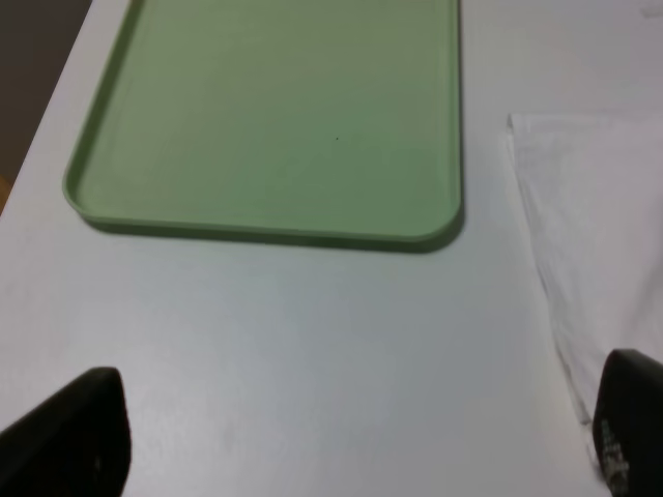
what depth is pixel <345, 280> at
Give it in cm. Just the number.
35.3

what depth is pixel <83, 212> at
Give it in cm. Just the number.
36.8

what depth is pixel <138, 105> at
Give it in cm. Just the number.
41.7

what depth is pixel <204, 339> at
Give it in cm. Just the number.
33.7

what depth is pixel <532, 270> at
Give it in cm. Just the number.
35.3

